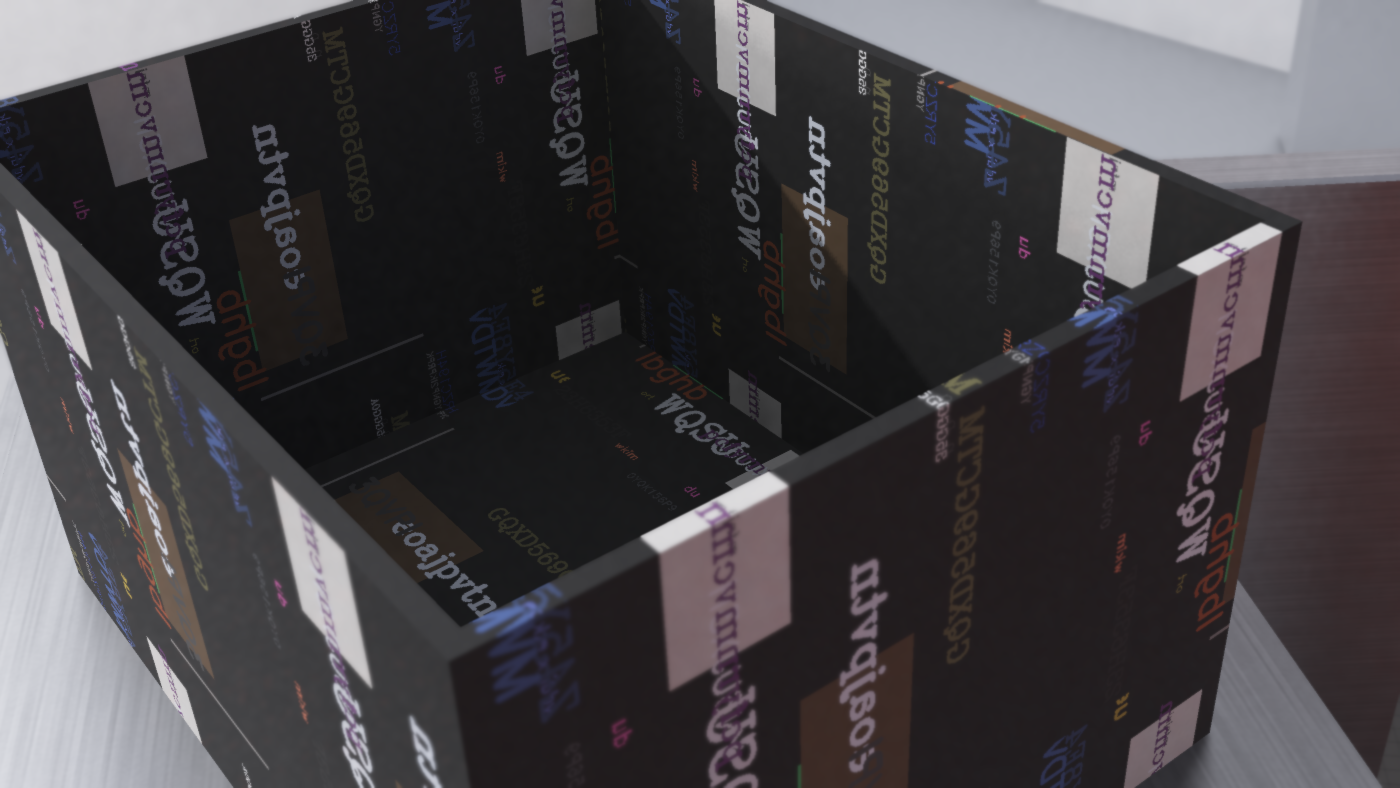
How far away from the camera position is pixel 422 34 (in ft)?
0.80

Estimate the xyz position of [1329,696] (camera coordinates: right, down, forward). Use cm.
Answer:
(16.0, 7.7, 42.2)

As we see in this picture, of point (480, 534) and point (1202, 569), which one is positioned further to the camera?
point (480, 534)

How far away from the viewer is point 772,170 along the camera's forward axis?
9.50 inches

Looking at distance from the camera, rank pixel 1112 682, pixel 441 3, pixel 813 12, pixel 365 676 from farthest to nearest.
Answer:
pixel 813 12 → pixel 441 3 → pixel 1112 682 → pixel 365 676

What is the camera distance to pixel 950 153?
0.685 feet

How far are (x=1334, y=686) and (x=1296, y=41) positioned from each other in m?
2.88

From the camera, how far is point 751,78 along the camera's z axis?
23.7 centimetres

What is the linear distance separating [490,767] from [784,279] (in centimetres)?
13.1

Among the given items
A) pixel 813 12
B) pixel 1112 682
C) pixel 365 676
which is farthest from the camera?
pixel 813 12

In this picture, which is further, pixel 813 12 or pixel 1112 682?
pixel 813 12

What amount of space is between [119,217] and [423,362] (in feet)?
0.19

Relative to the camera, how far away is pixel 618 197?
0.920 ft

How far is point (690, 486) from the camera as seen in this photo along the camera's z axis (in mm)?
258

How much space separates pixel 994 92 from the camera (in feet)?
11.10

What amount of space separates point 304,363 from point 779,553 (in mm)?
135

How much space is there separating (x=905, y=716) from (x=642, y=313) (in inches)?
5.30

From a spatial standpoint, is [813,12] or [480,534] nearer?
[480,534]

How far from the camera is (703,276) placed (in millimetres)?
268

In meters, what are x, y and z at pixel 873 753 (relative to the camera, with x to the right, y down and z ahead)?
(0.017, 0.036, 0.165)

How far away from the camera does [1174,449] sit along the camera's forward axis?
0.580 feet

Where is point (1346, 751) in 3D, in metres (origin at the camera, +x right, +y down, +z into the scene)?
(0.082, 0.045, 0.211)
